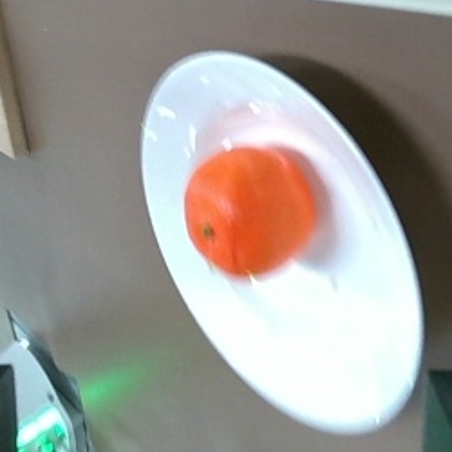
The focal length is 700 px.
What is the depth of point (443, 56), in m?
0.30
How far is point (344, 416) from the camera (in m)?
0.39
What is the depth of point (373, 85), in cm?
33.7
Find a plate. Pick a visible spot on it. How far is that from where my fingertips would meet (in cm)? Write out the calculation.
Where the fingertips would meet: pixel (226, 385), depth ~ 16.4 cm
Plate: pixel (322, 366), depth ~ 41.1 cm
Ahead = object depth - fingertip depth = 41.1 - 16.4 = 24.7 cm
Right of the fingertips ~ 4.1 cm
Down from the fingertips ~ 7.8 cm
Total distance = sqrt(ahead**2 + right**2 + down**2) = sqrt(24.7**2 + 4.1**2 + 7.8**2) = 26.2 cm
